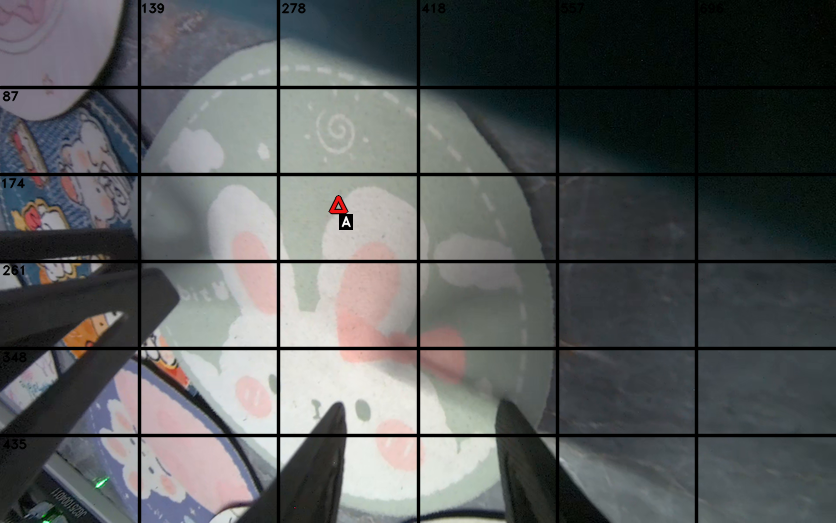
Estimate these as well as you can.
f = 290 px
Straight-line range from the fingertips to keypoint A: 7.2 centimeters.
